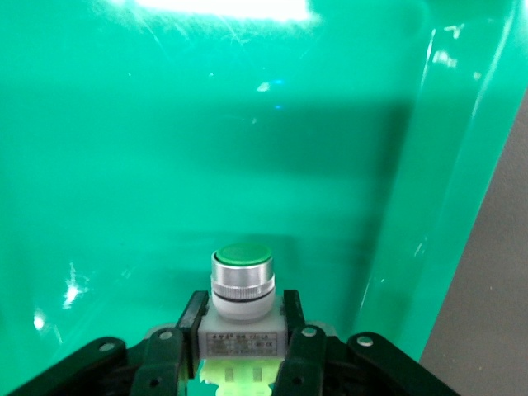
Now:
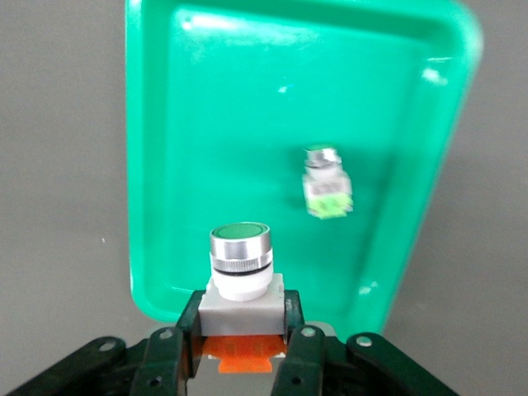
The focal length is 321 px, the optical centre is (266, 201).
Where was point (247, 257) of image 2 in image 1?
moved
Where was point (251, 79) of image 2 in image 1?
[87, 95]
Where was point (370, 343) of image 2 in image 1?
on the gripper
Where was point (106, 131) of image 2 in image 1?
out of view
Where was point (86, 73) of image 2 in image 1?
out of view
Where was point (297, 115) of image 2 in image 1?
[185, 157]
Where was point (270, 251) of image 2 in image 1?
moved
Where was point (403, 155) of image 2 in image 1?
[388, 220]
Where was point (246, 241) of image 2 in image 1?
moved
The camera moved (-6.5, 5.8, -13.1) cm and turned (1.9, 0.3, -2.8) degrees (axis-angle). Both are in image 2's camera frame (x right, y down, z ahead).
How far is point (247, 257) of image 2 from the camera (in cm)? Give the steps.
Match in image 1: it moved, so can't triangulate
Depth by eye ≈ 13.2 cm
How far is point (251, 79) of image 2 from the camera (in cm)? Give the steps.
Match in image 1: (87, 95)
Lens distortion: small
Corrected for the turn = (87, 95) rotated by (-1.9, -0.3, 2.8) degrees = (92, 98)
Disparity in x = 92 − 251 = -159 px
Pixels from centre = 92 − 266 = -174 px
Depth = (focal length × move right − pixels from centre × move ahead) / disparity = (321 × (-6.5) − (-174) × (-13.1)) / (-159) = (-2086.5 − 2279.4) / (-159) = -4365.9 / (-159) = 27.5 cm
